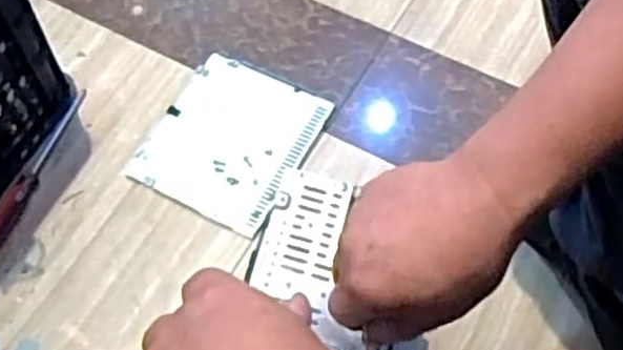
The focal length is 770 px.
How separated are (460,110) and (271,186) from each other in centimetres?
22.1

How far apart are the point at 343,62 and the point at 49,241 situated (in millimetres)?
369

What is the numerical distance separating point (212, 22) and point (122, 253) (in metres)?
0.298

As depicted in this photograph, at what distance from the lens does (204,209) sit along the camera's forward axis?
78.6 centimetres

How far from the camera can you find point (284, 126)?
0.827 meters

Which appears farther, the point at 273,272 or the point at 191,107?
the point at 191,107

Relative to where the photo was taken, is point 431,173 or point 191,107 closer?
point 431,173

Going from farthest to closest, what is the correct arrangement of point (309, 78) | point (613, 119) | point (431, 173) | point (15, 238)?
1. point (309, 78)
2. point (15, 238)
3. point (431, 173)
4. point (613, 119)

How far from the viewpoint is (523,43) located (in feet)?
2.871

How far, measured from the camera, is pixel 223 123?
2.724ft

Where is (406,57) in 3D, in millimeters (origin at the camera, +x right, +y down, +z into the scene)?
(106, -132, 868)

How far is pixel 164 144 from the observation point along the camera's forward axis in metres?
0.819

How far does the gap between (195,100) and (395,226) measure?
49.5 cm

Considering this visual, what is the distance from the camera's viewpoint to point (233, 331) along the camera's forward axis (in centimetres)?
27.8

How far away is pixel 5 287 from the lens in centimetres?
75.4

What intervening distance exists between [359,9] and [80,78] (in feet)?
1.086

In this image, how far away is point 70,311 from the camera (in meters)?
0.744

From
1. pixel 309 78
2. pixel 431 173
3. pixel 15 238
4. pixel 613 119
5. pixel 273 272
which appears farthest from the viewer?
pixel 309 78

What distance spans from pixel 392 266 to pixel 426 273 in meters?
0.017

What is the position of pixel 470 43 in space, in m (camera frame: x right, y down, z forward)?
(0.180, -0.149, 0.878)

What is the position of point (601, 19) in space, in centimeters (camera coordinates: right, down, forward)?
(13.7, -7.4, 36.8)

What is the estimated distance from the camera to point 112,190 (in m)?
0.797
